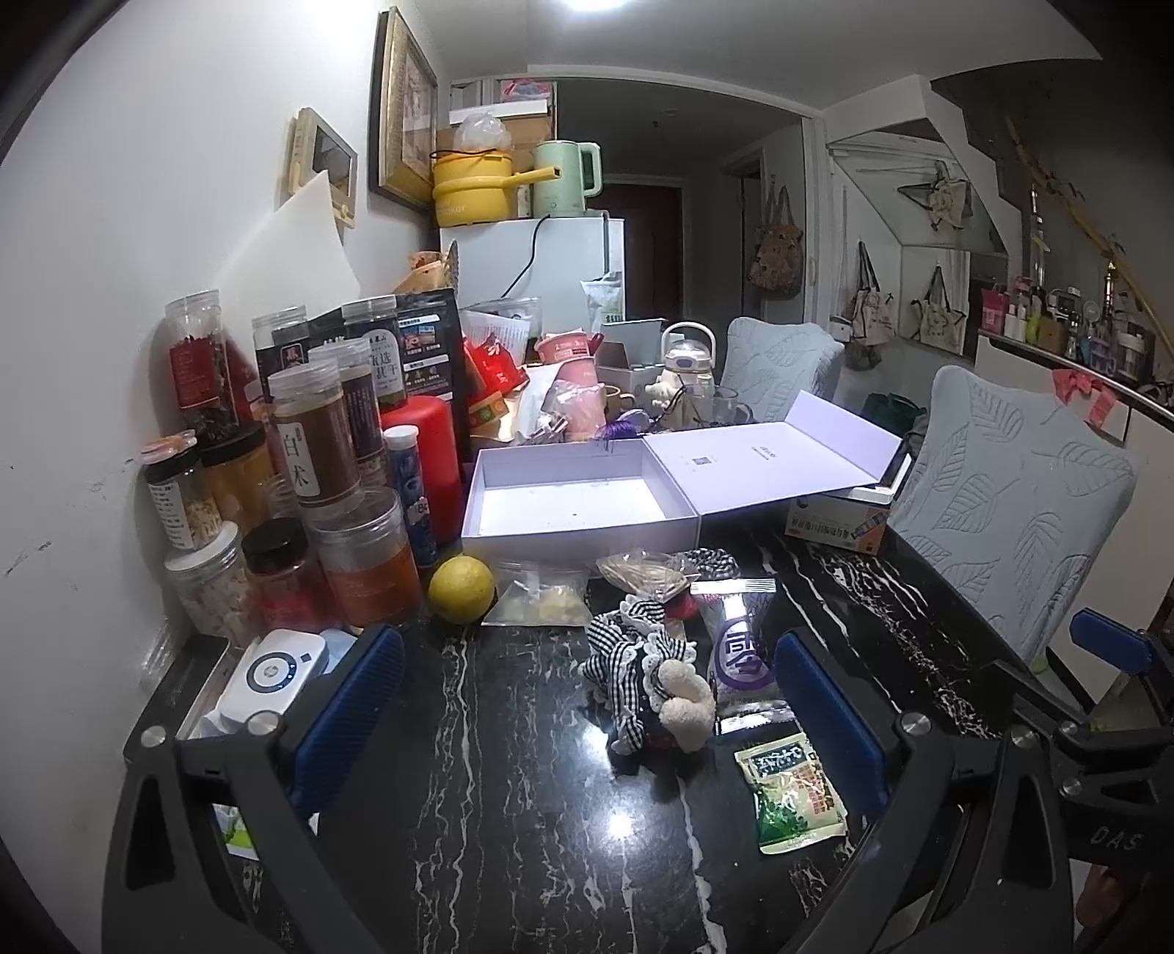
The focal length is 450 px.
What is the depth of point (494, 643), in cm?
35.0
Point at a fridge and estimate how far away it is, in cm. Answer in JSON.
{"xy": [542, 256], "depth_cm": 109.8}
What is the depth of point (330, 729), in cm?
6.7
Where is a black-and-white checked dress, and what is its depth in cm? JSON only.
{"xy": [650, 676], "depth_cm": 24.7}
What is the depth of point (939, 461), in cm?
60.3
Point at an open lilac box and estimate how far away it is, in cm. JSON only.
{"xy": [580, 507], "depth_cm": 54.9}
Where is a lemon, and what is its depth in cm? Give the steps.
Pixel: (461, 589)
Endpoints: (435, 572), (490, 608)
Size in pixels = sqrt((490 - 435)^2 + (608 - 572)^2) = 66 px
Physical size: about 5.4 cm
Depth = focal length * physical size / size in pixels = 450 * 5.4 / 66 = 36.8 cm
